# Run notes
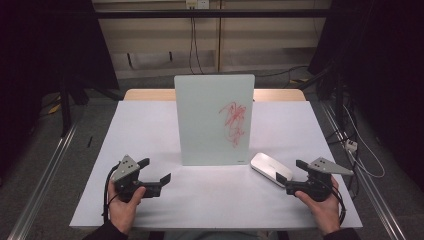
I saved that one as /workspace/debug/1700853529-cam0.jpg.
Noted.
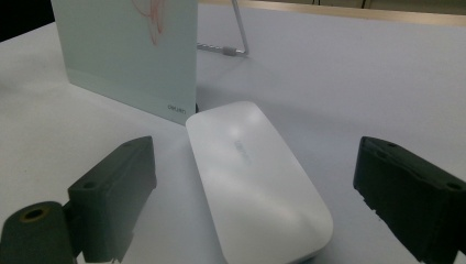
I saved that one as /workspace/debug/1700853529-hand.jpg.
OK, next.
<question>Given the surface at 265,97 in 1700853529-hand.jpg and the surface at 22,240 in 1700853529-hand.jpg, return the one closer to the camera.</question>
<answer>surface at 22,240 in 1700853529-hand.jpg</answer>
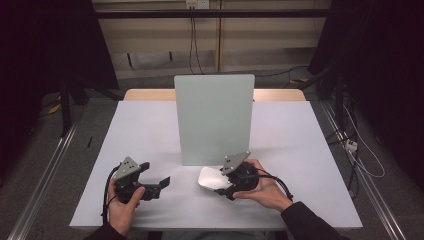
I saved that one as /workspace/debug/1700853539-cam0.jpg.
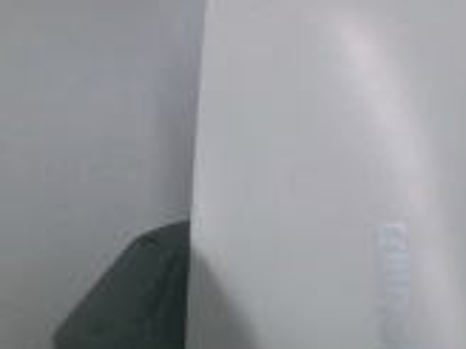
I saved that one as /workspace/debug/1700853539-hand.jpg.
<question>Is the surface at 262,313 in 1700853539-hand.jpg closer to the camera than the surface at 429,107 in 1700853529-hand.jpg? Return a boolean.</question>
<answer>true</answer>
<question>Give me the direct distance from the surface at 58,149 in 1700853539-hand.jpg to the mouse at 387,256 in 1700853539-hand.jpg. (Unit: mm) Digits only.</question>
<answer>96</answer>
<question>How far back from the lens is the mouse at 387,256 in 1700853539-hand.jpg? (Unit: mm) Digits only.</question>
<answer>82</answer>
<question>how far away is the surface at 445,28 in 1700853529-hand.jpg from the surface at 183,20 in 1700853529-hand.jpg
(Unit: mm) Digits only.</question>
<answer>347</answer>
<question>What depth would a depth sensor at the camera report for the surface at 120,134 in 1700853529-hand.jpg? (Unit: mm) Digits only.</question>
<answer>230</answer>
